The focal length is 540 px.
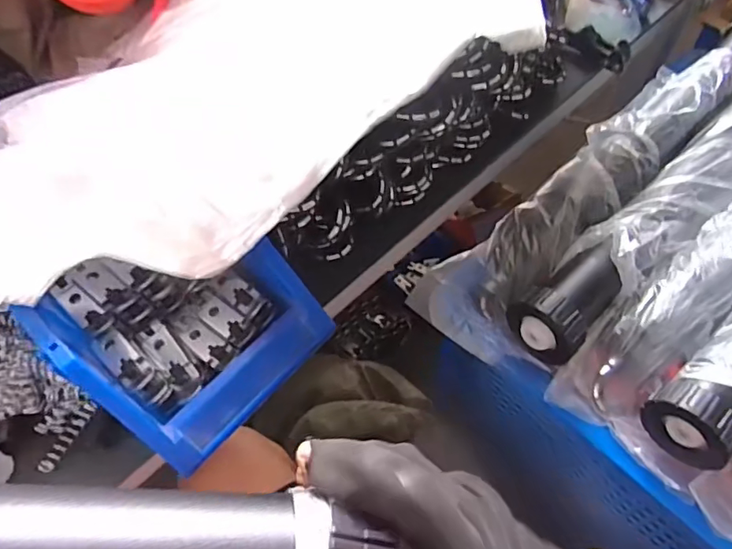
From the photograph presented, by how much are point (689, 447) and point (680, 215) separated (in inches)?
8.96

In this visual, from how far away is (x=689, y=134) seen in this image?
582mm

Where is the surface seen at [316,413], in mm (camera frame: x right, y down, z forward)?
(-66, 189, 744)

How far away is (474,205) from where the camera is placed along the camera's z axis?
1089mm

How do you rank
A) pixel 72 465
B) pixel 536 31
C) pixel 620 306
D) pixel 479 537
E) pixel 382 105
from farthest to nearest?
pixel 620 306 > pixel 72 465 > pixel 536 31 > pixel 382 105 > pixel 479 537

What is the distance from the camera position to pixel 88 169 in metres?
0.384

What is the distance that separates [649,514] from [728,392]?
0.587 feet

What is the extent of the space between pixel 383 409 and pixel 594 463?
0.973 feet

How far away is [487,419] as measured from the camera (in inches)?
26.12

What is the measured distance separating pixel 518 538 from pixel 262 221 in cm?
24.3

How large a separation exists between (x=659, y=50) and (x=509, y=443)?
0.620m

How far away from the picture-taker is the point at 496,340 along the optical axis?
514 millimetres

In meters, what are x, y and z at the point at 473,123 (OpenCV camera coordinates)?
(0.104, -0.146, 0.511)

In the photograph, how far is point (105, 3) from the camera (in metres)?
0.441

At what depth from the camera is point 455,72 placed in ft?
1.460

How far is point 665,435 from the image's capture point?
1.410 ft

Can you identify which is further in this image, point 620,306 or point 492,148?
point 492,148

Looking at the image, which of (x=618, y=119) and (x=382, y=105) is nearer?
(x=382, y=105)

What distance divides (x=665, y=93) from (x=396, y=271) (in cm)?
55.9

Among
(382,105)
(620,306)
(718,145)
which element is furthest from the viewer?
(718,145)

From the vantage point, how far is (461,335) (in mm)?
516

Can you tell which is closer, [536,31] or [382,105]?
[382,105]

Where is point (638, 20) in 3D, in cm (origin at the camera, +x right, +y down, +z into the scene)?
(34.4, -32.0, 65.5)
